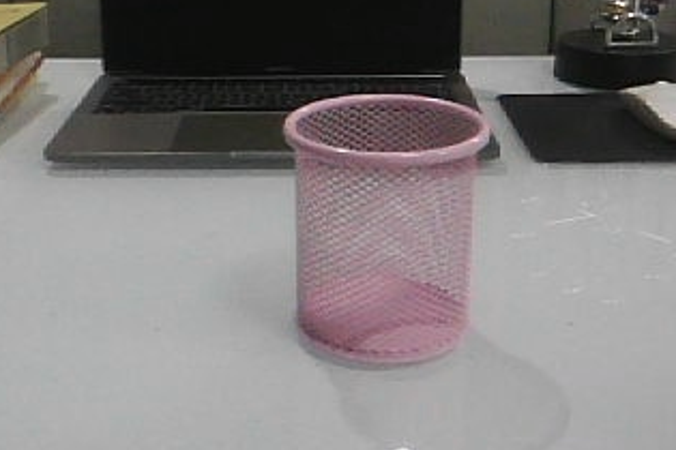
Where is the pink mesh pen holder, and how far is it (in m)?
(385, 183), 0.427 m
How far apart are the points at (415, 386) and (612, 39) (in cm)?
52.6
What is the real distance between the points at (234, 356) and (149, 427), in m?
0.066
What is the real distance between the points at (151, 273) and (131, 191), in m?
0.119
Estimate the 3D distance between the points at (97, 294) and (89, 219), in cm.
10.5
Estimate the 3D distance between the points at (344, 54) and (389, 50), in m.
0.038
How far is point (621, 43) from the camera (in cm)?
87.4
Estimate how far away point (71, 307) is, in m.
0.523
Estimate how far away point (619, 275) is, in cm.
54.7
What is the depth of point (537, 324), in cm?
50.2
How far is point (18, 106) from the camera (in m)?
0.827
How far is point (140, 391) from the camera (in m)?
0.451
